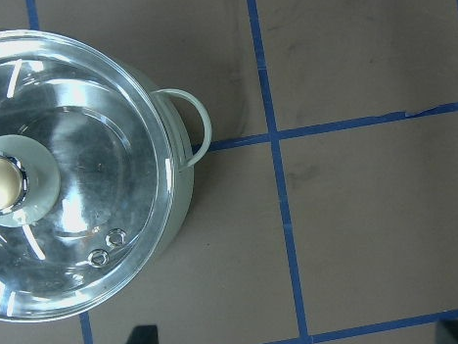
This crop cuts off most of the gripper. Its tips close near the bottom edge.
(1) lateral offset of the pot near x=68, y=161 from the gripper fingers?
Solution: 19.4cm to the left
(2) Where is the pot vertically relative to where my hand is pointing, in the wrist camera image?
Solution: 3.5cm up
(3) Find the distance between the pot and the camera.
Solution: roughly 43.0cm
